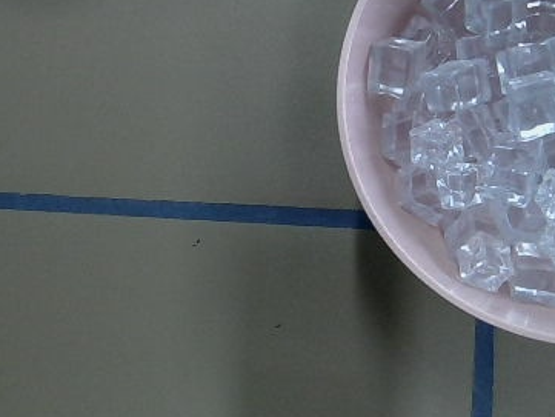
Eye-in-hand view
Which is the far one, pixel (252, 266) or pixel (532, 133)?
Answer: pixel (252, 266)
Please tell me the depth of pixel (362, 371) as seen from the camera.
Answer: about 37.9 centimetres
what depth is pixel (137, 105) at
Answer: about 41.8 centimetres
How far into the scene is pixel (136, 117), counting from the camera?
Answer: about 41.8 centimetres
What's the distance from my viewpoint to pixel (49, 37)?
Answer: about 43.4 centimetres
